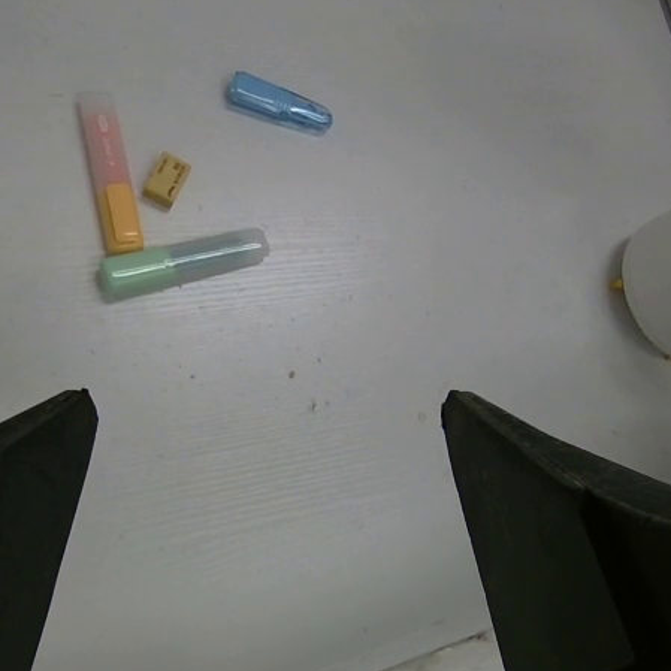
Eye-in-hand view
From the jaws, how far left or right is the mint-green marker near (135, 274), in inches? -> 3.7 inches to the left
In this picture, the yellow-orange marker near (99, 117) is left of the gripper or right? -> left
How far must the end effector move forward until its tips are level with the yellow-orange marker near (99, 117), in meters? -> 0.283 meters
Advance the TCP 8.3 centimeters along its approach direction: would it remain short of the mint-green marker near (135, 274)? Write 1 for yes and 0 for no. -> 1
